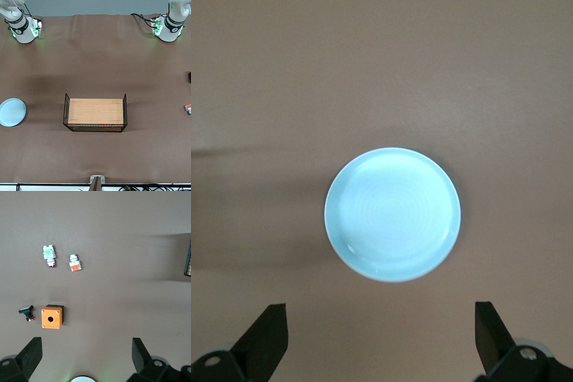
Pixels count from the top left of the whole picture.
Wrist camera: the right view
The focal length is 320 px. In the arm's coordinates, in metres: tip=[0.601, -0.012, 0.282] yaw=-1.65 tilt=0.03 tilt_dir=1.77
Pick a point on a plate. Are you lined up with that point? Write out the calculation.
Plate: at (393, 215)
Where the gripper would land: (398, 210)
Error right in the image ≈ -0.007 m
Error up in the image ≈ -0.008 m
Image right, in the arm's axes = (cos(yaw), sin(yaw)) = (cos(-1.65), sin(-1.65)) = (-0.079, -0.997)
Image up, in the arm's axes = (-sin(yaw), cos(yaw)) = (0.997, -0.079)
Move = error right · image right + error up · image up = -0.007 · (-0.079, -0.997) + (-0.008) · (0.997, -0.079) = (-0.007, 0.008) m
Target = tip + move = (0.601, -0.012) + (-0.007, 0.008) = (0.594, -0.004) m
Distance to move = √((-0.007)² + 0.008²) = 0.011 m
Lined up (within 0.02 m)? 0.011 < 0.02, so yes
